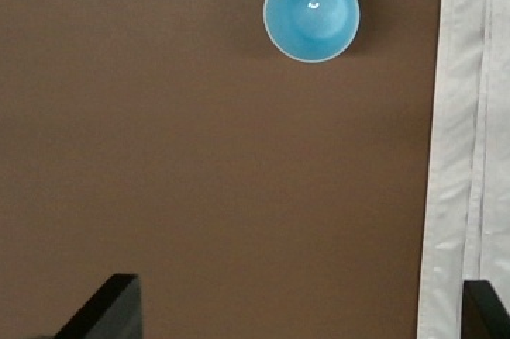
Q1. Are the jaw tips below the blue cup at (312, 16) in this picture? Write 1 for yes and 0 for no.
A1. 1

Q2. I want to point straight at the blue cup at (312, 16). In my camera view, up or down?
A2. up

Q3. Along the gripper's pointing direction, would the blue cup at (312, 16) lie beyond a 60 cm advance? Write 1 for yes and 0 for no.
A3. 0

